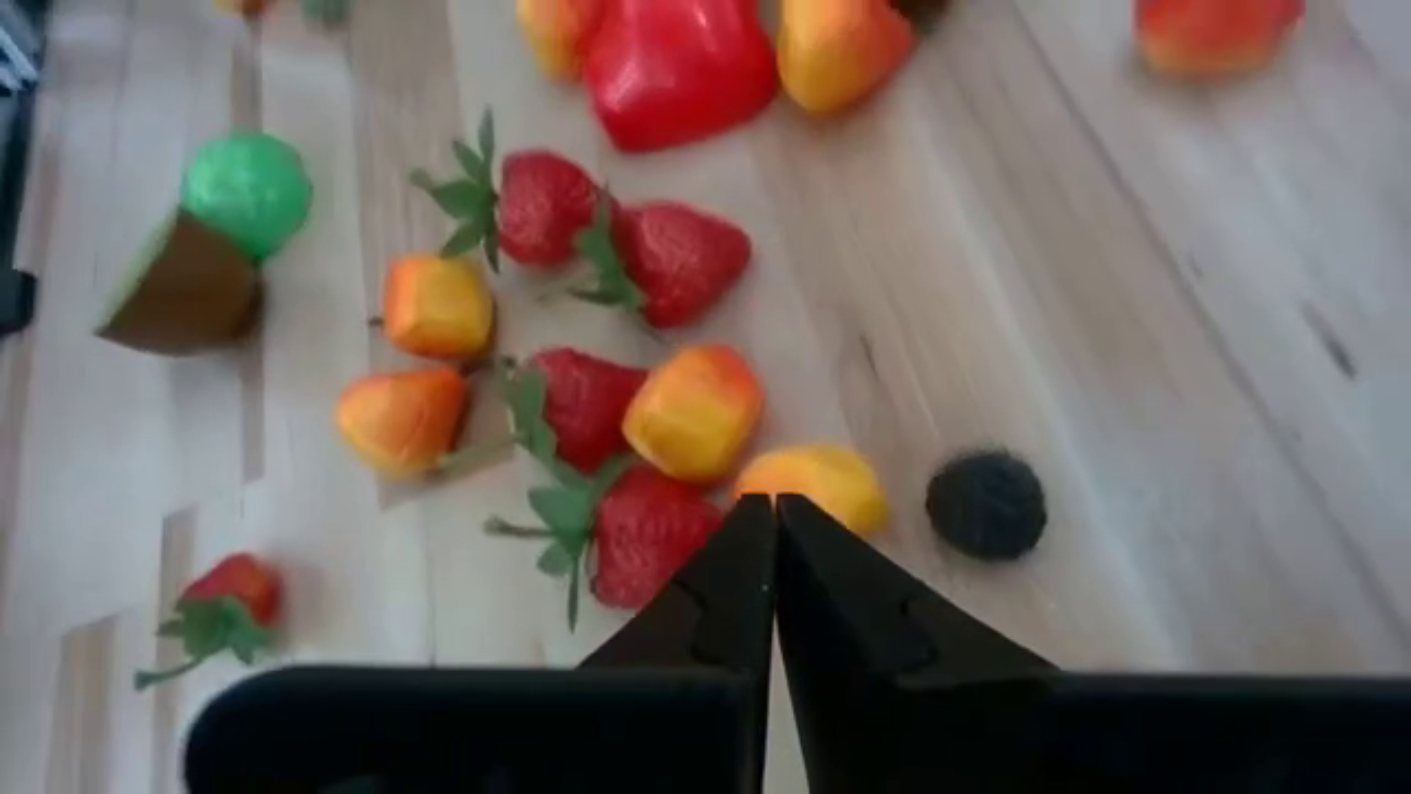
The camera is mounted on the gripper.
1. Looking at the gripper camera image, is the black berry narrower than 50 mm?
Yes.
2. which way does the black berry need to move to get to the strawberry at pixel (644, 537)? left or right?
Left.
